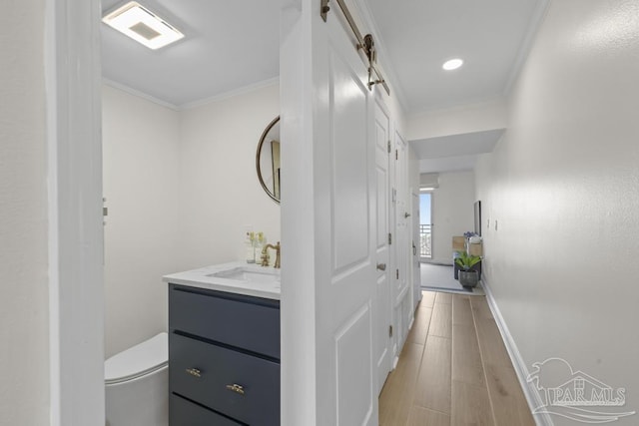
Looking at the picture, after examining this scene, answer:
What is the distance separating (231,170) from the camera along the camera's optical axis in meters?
2.24

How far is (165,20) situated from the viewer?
1.44m

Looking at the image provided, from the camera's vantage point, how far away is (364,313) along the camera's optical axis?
1353 millimetres

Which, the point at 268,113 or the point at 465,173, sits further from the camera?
the point at 465,173

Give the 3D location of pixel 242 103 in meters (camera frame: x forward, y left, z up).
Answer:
(2.20, 0.63, 0.89)

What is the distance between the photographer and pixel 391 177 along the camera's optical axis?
2.23 m

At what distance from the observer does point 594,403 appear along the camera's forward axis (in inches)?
40.6

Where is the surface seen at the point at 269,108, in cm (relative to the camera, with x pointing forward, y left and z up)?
(209, 39, 81)

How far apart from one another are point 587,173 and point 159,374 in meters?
2.42

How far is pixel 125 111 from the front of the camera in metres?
2.09

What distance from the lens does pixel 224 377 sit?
1339mm

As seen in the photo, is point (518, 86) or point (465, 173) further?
point (465, 173)

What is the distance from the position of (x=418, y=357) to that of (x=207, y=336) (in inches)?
73.5

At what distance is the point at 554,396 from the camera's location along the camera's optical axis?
1.41 m

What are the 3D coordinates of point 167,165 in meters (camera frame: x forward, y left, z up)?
(2.38, 1.34, 0.42)

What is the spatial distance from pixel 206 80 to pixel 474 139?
2.73 meters

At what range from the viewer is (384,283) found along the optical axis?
2002mm

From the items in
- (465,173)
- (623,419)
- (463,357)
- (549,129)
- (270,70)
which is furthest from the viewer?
(465,173)

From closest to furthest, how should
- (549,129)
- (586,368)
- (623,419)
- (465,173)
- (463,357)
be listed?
(623,419), (586,368), (549,129), (463,357), (465,173)

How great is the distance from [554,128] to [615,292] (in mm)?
917

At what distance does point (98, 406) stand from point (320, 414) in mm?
706

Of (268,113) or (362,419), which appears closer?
(362,419)

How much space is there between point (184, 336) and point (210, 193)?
4.02ft
